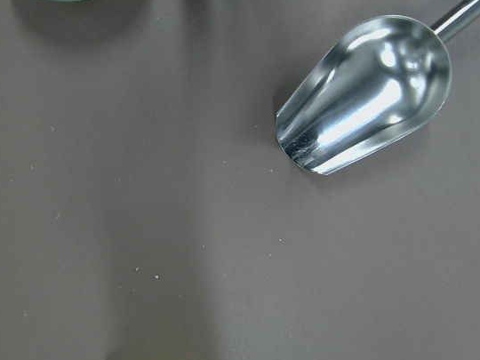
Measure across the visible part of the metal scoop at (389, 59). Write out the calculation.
True size ≈ 9.6 cm
Edges: (367, 21), (425, 122)
Apparent size = √((425 − 367)² + (122 − 21)²) = 116 px
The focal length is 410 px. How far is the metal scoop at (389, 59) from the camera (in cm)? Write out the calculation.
Distance from the camera = focal length × true size / apparent size = 410 × 9.6 / 116 = 33.9 cm
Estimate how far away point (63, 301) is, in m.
0.385
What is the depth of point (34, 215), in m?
0.387
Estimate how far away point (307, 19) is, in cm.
37.7
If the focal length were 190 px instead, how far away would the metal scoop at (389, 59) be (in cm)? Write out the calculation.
Distance from the camera = focal length × true size / apparent size = 190 × 9.6 / 116 = 15.7 cm
